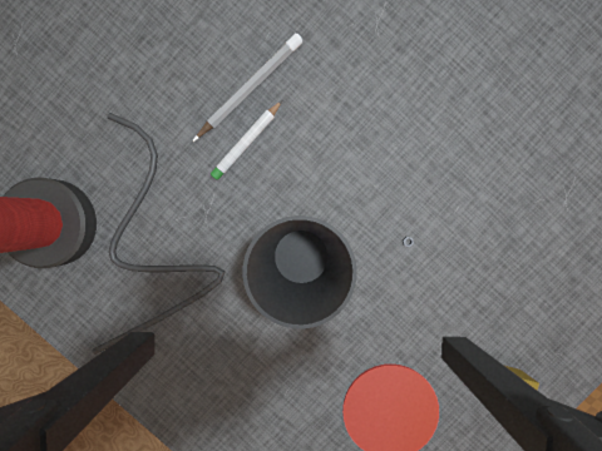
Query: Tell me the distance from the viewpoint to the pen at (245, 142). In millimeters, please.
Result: 317mm
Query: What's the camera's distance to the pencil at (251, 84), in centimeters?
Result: 31.4cm
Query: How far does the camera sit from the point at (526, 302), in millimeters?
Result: 328mm
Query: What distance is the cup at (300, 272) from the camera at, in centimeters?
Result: 32.6cm
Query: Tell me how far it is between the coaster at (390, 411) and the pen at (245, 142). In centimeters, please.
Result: 31.3cm
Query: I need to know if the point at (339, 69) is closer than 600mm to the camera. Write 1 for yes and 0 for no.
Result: 1
